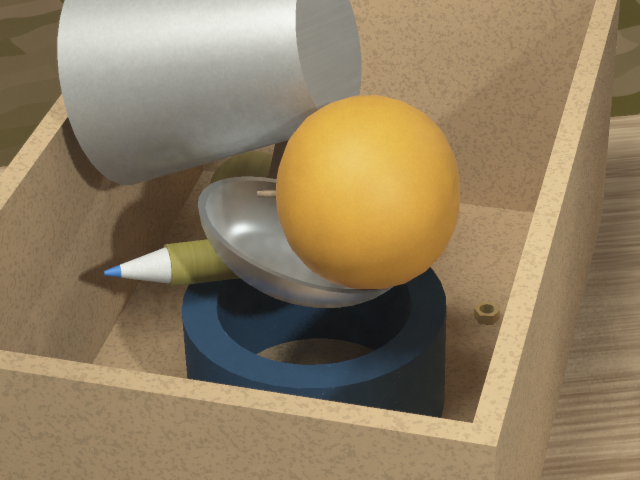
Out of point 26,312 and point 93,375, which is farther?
point 26,312

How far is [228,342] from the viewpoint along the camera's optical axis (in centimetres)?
67.1

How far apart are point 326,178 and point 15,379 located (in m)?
0.127

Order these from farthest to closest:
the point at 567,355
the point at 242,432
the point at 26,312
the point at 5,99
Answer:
the point at 5,99
the point at 567,355
the point at 26,312
the point at 242,432

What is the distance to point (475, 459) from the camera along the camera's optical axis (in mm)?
523

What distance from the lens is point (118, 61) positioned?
2.130 feet

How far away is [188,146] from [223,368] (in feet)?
0.275

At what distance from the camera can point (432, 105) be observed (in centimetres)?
80.2

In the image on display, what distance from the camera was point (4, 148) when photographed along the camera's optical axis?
2595 mm

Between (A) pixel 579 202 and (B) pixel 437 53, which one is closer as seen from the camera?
(A) pixel 579 202

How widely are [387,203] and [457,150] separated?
0.716 feet

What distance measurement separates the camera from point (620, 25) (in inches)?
112.44

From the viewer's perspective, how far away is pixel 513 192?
818 mm

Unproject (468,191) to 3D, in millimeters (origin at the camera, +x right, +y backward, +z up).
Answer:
(69, -824, 23)

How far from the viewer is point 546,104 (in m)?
0.787

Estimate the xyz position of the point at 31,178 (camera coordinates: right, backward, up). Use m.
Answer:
(-0.106, -0.648, 0.022)

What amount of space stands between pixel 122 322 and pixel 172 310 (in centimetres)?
2.2
